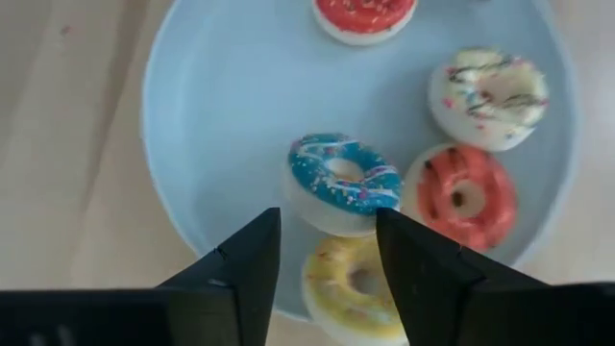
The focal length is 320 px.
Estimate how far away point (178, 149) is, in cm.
15.0
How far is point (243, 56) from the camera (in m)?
0.157
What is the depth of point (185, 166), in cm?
15.0
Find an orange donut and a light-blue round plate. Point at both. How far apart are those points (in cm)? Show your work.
Orange donut: pixel (462, 203), depth ≈ 13.1 cm
Light-blue round plate: pixel (255, 83), depth ≈ 15.6 cm
Offset in the image plane ≈ 10.8 cm
Depth offset = 15.6 - 13.1 = 2.5 cm
Straight-line distance = sqrt(offset in the image plane^2 + depth offset^2) = sqrt(10.8^2 + 2.5^2) = 11.1 cm
